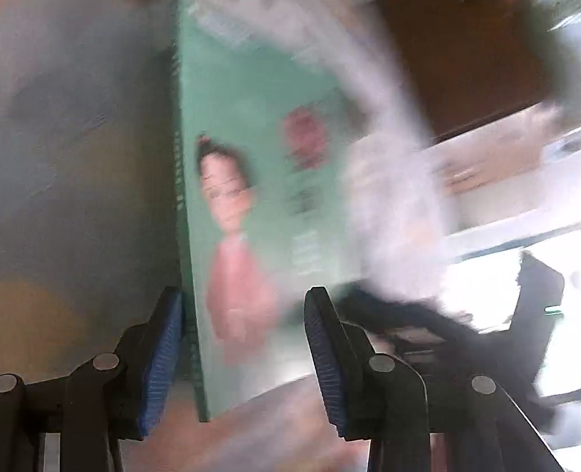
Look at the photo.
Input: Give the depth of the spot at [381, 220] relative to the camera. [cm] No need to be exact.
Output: That's 33 centimetres.
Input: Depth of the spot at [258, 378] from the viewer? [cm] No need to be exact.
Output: Its depth is about 14 centimetres.
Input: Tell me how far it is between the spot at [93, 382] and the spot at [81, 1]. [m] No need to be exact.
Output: 0.20 metres or so.
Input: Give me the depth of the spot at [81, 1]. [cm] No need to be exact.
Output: That's 14 centimetres.
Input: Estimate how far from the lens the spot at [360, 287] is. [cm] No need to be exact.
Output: Roughly 26 centimetres from the viewpoint.
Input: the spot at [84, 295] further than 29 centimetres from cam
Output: No
